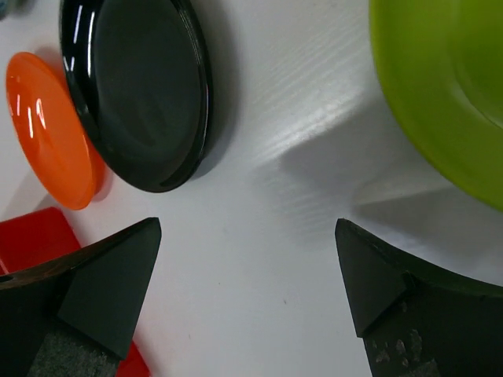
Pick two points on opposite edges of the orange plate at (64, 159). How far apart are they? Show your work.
True size ≈ 14.9 cm
Edges: (13, 56), (87, 204)
Apparent size = √((87 − 13)² + (204 − 56)²) = 165 px
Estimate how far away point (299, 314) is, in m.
0.202
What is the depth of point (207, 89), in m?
0.166
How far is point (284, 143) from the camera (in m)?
0.165
